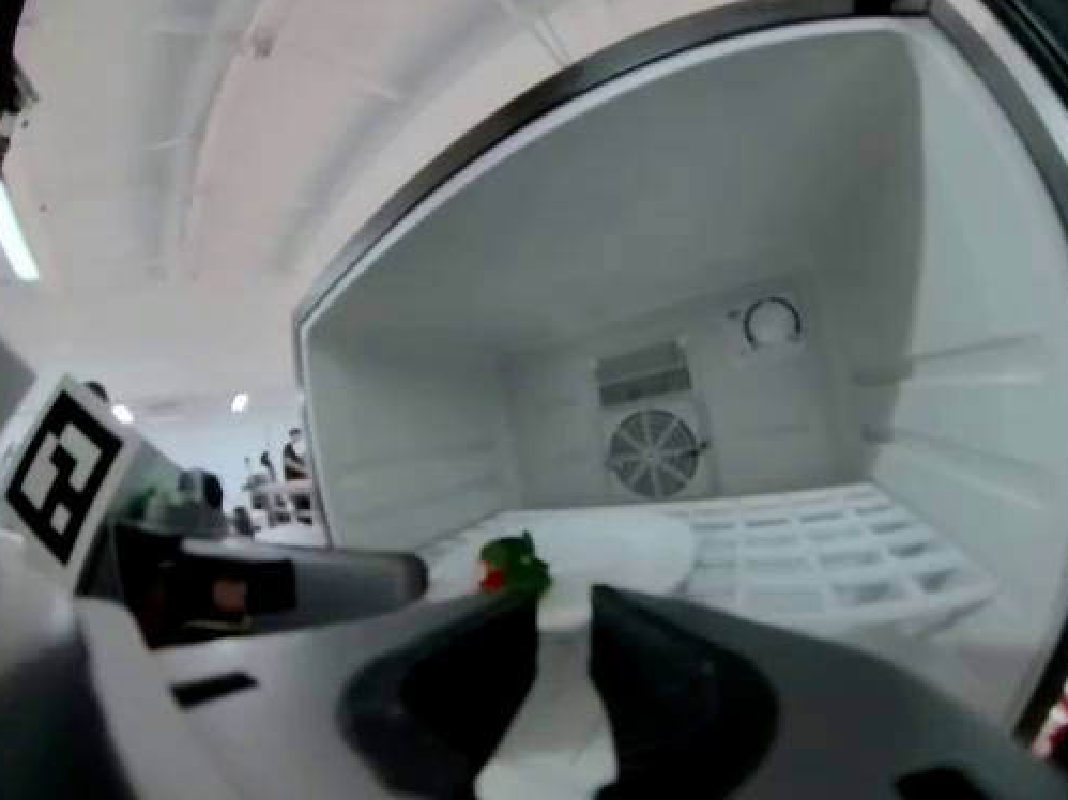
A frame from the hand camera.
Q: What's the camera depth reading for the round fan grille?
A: 281 mm.
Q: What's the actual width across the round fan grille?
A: 81 mm.
